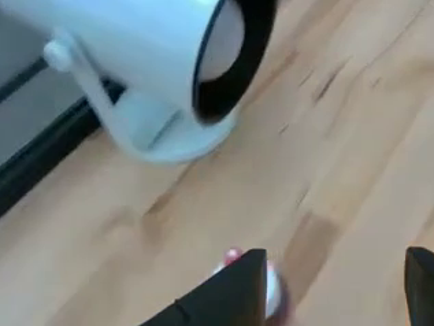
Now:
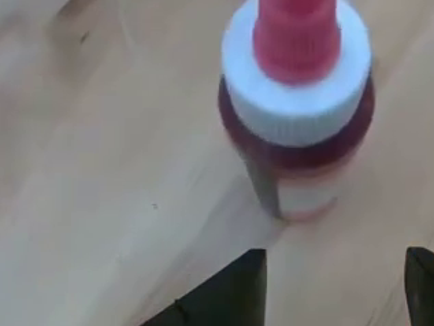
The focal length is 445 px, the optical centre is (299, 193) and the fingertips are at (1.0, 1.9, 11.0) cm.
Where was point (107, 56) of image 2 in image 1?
[175, 236]
